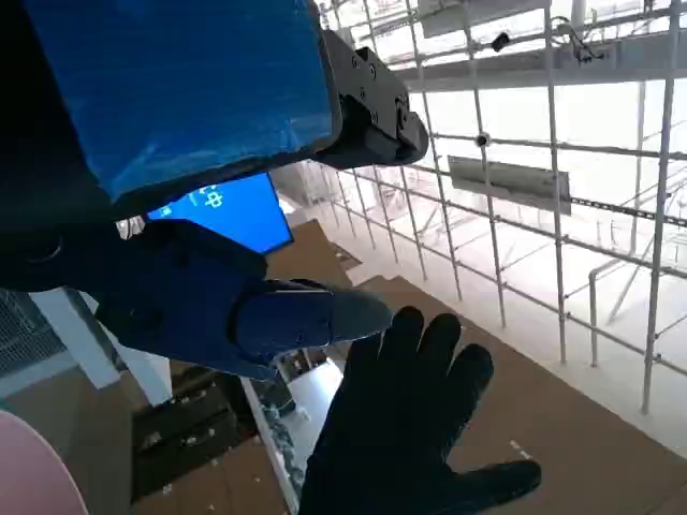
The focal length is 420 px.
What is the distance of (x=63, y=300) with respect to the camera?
881 millimetres

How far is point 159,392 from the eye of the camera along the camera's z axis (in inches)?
38.71

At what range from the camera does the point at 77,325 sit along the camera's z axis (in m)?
0.90

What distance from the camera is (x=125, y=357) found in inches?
37.35

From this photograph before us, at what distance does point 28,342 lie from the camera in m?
1.17

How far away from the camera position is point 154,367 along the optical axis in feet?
3.22
